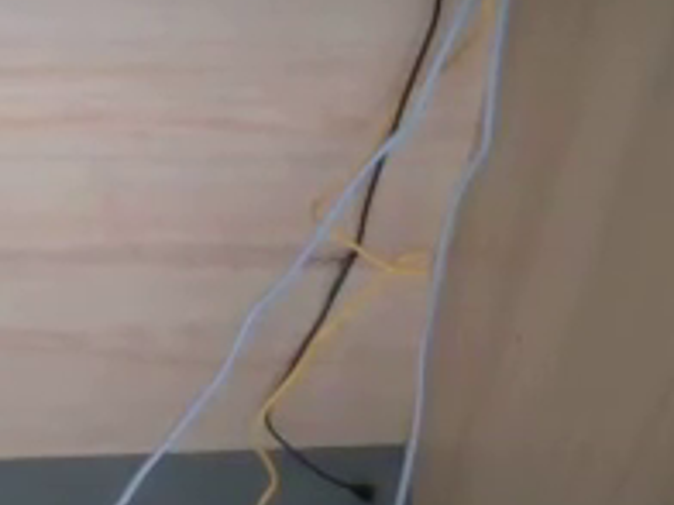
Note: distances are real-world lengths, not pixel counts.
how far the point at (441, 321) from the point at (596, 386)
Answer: about 36.4cm
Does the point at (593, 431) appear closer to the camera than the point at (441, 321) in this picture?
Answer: yes
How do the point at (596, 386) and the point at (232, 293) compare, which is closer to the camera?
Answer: the point at (596, 386)
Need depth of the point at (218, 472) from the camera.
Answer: about 118.6cm
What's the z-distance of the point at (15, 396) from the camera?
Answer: about 112.9cm
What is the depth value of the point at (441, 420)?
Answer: about 104.7cm
